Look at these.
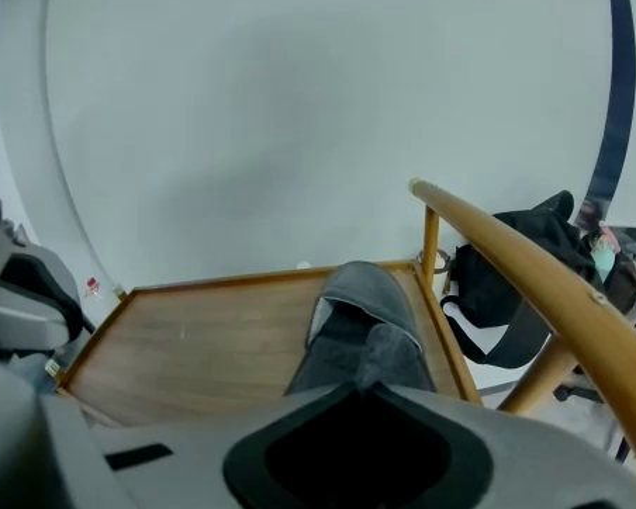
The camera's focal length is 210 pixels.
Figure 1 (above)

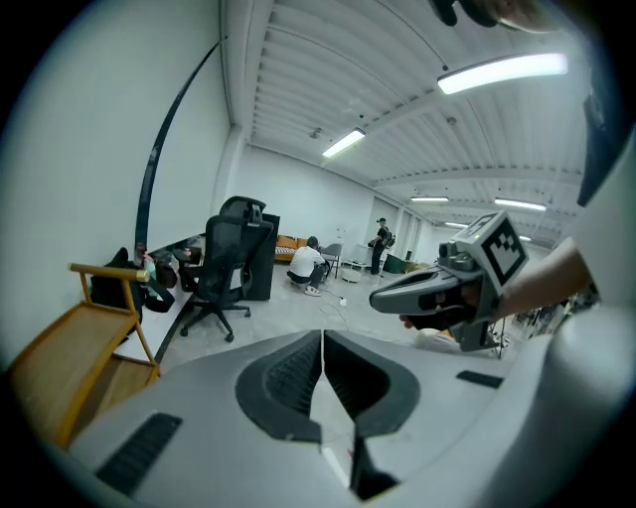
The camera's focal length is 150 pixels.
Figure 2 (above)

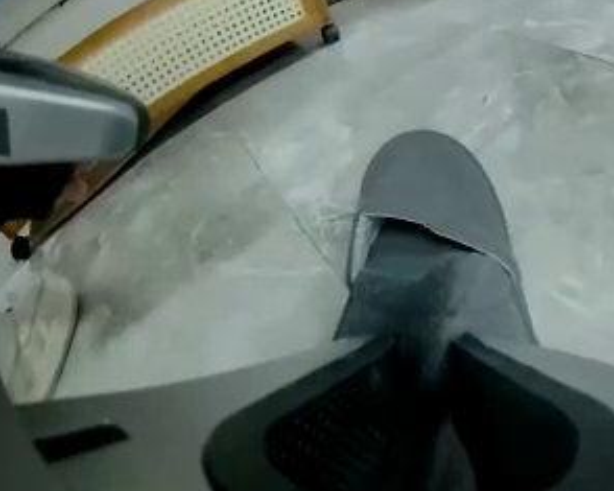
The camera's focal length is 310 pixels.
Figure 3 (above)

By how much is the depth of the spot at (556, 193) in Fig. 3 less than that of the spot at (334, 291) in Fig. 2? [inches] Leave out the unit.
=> 95.1
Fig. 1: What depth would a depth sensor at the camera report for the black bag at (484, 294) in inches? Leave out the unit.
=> 17.2
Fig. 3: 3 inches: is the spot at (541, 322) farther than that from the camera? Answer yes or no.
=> yes
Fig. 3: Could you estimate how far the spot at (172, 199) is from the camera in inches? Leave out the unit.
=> 16.0
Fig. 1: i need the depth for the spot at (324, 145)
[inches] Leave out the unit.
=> 17.9
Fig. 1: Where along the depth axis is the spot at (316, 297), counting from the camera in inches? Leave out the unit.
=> 12.6
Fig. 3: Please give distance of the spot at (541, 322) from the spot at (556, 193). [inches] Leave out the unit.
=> 4.2
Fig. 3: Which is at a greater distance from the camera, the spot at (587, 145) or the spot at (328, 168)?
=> spot at (328, 168)
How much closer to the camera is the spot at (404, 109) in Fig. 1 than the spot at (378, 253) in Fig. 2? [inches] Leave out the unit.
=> 161.6
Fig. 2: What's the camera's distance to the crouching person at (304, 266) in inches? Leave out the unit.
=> 86.3
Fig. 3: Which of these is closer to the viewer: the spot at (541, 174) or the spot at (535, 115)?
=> spot at (541, 174)
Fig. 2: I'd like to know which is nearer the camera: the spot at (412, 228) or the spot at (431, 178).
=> spot at (431, 178)
